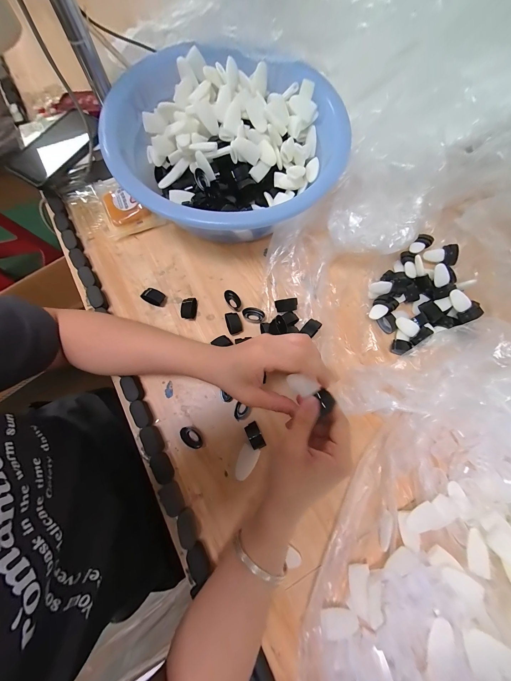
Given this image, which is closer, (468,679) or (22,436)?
(22,436)

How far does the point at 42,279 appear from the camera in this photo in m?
0.705

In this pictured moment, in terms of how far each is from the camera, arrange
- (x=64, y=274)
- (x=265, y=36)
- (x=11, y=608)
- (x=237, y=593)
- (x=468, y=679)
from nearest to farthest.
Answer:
1. (x=11, y=608)
2. (x=237, y=593)
3. (x=468, y=679)
4. (x=265, y=36)
5. (x=64, y=274)

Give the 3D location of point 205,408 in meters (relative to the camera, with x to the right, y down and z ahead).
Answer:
(-0.070, 0.096, 0.342)

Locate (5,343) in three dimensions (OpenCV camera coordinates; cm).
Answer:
(-23.9, 0.3, 23.2)

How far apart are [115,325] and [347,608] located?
43.4 cm

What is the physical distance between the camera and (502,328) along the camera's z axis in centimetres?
30.0

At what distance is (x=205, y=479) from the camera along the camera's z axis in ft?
1.040

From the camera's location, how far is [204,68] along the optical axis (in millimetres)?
390

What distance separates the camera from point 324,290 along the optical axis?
0.380 meters

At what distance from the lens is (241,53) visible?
0.378 metres

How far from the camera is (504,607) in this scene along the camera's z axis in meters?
0.260

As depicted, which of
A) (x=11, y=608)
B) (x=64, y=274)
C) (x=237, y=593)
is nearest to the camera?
(x=11, y=608)

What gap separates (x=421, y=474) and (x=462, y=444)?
0.077 m

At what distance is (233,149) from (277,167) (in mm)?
75

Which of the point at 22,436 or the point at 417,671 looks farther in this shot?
the point at 417,671

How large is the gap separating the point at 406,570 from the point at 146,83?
744 millimetres

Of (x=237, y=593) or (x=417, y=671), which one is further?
(x=417, y=671)

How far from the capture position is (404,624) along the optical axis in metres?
0.271

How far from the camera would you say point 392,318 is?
0.376 meters

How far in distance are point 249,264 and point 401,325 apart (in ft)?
0.846

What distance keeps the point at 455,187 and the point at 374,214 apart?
5.78 inches

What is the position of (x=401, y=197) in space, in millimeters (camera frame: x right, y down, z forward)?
(200, -197, 334)
